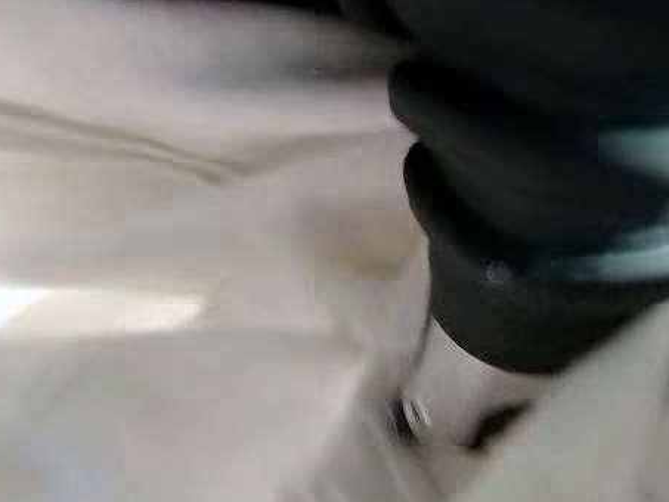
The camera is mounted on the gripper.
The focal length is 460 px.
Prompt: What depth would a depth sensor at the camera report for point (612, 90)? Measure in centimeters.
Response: 5.3 cm

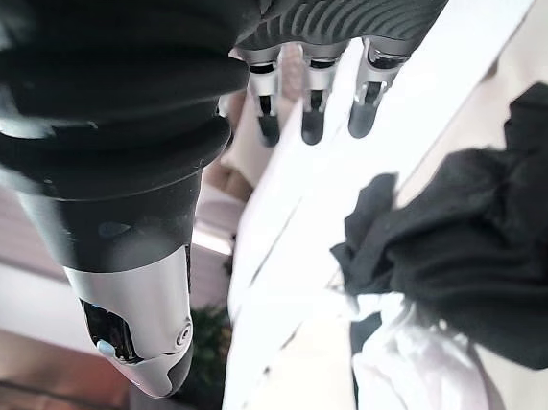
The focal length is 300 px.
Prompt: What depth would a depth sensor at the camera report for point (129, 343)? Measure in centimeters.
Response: 7.1 cm

